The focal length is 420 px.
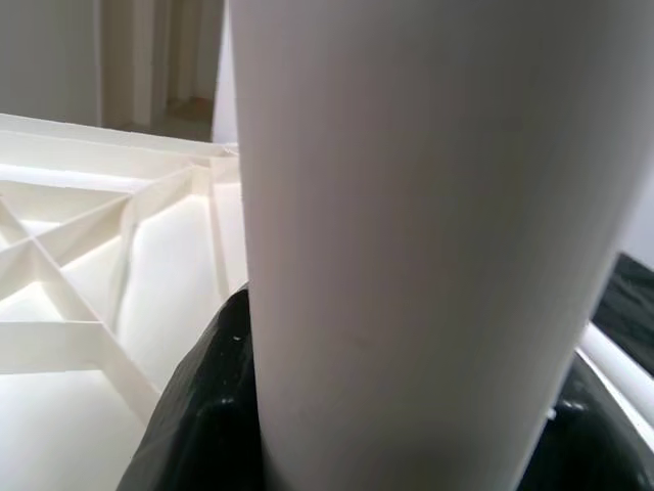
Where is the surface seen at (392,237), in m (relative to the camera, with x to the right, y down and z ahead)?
(0.007, 0.000, 0.046)

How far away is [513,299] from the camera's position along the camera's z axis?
0.05 meters

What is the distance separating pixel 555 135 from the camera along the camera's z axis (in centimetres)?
4.2

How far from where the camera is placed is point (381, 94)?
4.1 cm

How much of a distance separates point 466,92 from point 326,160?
0.02 metres

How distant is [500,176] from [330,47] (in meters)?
0.02

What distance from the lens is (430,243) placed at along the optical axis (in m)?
0.05

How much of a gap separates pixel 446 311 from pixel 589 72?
0.03m

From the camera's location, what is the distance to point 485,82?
0.04 m

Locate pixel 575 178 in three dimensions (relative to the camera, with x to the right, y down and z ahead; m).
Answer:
(0.027, -0.007, 0.044)

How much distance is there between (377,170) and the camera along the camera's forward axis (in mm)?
44

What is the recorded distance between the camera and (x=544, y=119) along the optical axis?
4.1 centimetres

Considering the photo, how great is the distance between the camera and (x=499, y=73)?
0.129 feet

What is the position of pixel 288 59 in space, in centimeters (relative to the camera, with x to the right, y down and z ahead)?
(-0.4, -2.0, 4.5)

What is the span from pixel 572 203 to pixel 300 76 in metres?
0.03

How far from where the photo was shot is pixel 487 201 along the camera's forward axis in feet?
0.14
